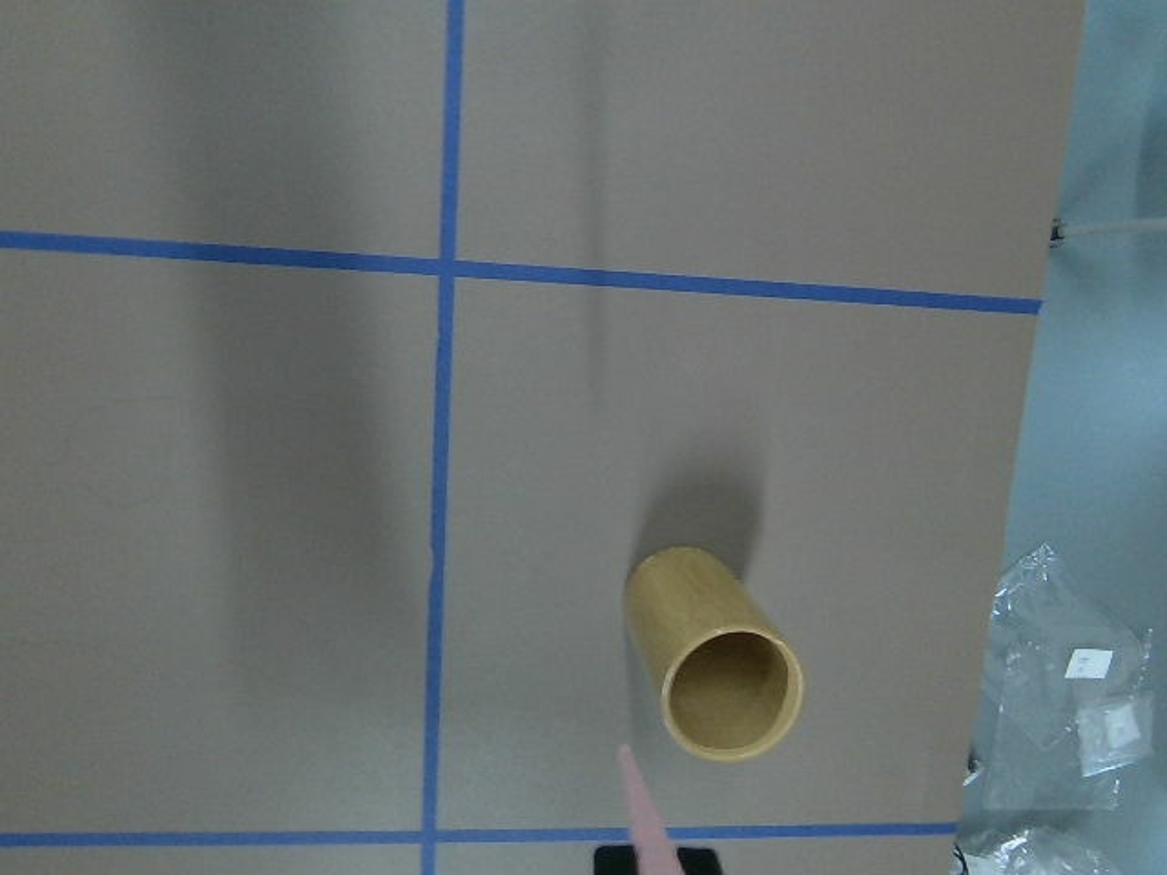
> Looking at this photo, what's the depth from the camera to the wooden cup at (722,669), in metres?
0.543 m.
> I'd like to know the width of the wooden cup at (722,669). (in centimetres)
7.8 cm or so.
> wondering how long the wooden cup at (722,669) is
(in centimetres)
I make the wooden cup at (722,669) about 14.0 cm.
